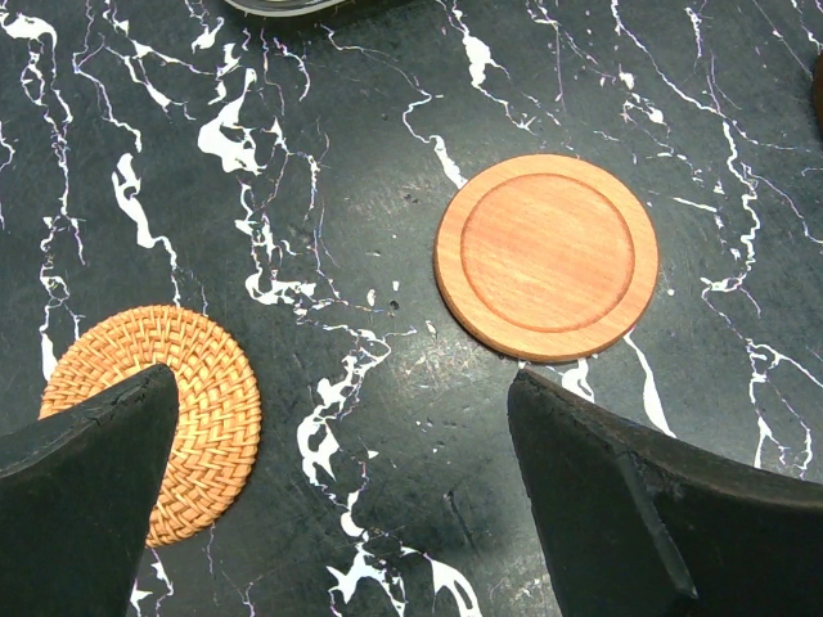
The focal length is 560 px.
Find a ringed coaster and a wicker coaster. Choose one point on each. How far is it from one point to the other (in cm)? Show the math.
Ringed coaster: at (547, 250), depth ≈ 22.8 cm
Wicker coaster: at (149, 334), depth ≈ 23.9 cm
Gap across the image ≈ 17.1 cm
Depth gap = 23.9 - 22.8 = 1.1 cm
Total distance = sqrt(gap across the image^2 + depth gap^2) = sqrt(17.1^2 + 1.1^2) = 17.1 cm
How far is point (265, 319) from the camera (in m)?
0.24
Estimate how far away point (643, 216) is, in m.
0.23
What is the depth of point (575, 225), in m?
0.23
